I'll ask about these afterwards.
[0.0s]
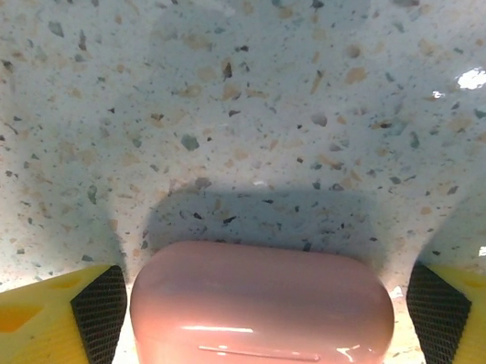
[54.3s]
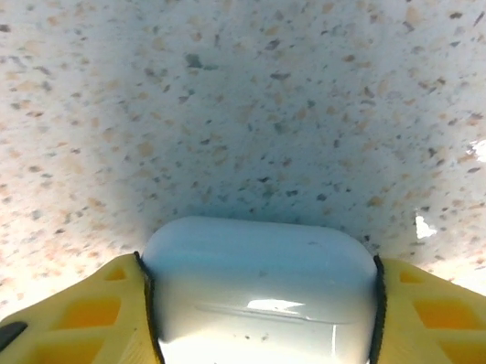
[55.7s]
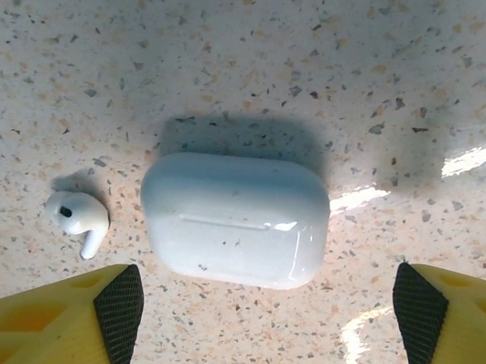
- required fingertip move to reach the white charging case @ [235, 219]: left by 0.009 metres; up by 0.008 metres; forward by 0.017 metres
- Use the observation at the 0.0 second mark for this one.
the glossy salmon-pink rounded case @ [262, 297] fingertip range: 0.016 metres
